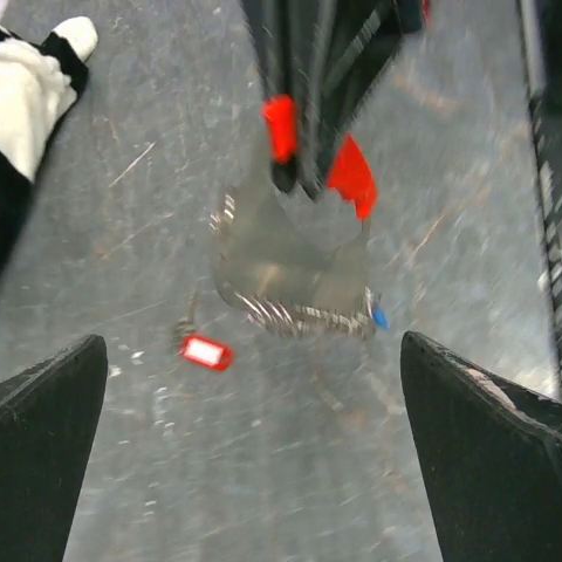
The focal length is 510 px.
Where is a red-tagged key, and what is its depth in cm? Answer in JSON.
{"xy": [203, 350], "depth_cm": 42.8}
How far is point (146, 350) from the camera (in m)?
0.450
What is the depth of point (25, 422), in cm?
9.7
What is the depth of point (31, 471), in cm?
10.0
